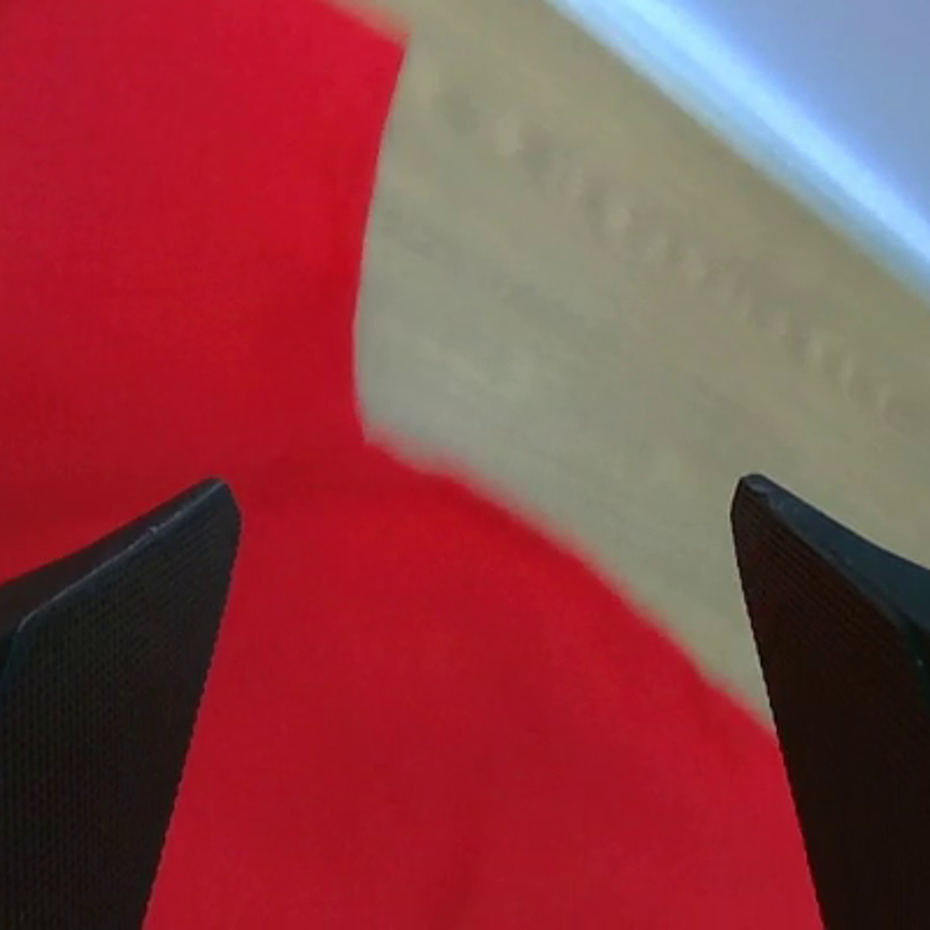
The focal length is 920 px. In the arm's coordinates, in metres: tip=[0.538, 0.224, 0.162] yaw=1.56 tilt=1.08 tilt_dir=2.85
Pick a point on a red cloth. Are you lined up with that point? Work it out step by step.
Red cloth: pixel (73, 140)
Where the gripper would land if lowered straight down: (283, 502)
Gap right in the image ≈ -0.061 m
Gap up in the image ≈ 0.096 m
Image right, in the arm's axes = (cos(yaw), sin(yaw)) = (cos(1.56), sin(1.56)) = (0.011, 1.000)
Image up, in the arm's axes = (-sin(yaw), cos(yaw)) = (-1.000, 0.011)
Move = gap right × image right + gap up × image up = -0.061 × (0.011, 1.000) + 0.096 × (-1.000, 0.011) = (-0.097, -0.060) m
Target = tip + move = (0.538, 0.224) + (-0.097, -0.060) = (0.441, 0.164) m
Distance to move = √((-0.097)² + (-0.060)²) = 0.114 m
Lined up (within 0.02 m)? 0.114 ≥ 0.02, so no
